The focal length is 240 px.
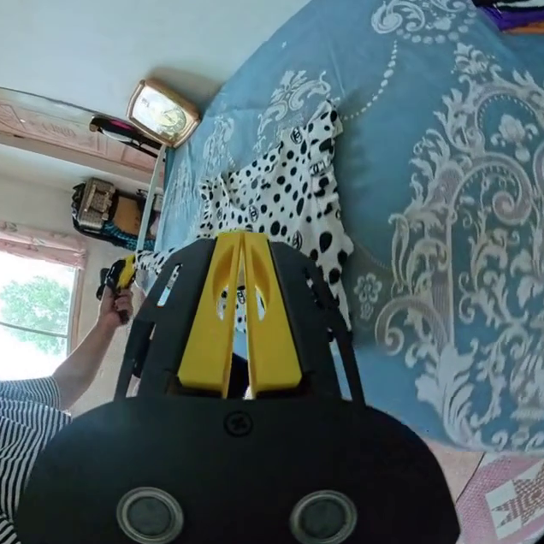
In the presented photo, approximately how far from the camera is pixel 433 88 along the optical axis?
26.1cm

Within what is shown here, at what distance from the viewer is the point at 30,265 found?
2.47 meters

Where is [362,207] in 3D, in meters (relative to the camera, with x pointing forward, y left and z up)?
(0.370, -0.150, 0.102)

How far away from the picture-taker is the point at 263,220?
22.62 inches

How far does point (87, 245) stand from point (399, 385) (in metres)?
3.96

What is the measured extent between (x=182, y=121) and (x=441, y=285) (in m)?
1.42

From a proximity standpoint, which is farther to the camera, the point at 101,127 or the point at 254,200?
the point at 101,127

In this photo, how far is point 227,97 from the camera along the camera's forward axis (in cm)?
85.8

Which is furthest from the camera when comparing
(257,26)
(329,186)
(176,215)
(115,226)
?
(115,226)

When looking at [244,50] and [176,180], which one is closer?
[244,50]

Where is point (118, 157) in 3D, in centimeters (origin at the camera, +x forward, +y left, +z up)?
(195.5, 158.2, 116.0)

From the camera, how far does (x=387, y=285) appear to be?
324 millimetres

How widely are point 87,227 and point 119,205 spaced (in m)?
0.50

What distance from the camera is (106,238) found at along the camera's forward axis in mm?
2681

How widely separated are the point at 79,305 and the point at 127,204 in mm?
1836

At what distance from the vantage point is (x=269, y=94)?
0.62 metres

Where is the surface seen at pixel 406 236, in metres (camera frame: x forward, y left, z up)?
(0.309, -0.191, 0.045)

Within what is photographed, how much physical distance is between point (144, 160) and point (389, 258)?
242.5 centimetres

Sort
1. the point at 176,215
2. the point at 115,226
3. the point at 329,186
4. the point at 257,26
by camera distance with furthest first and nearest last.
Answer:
the point at 115,226 → the point at 176,215 → the point at 257,26 → the point at 329,186

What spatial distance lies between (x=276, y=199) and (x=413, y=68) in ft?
1.32

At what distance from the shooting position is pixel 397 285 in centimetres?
31.3

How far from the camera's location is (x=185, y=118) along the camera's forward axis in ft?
3.59

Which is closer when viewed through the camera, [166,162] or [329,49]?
[329,49]
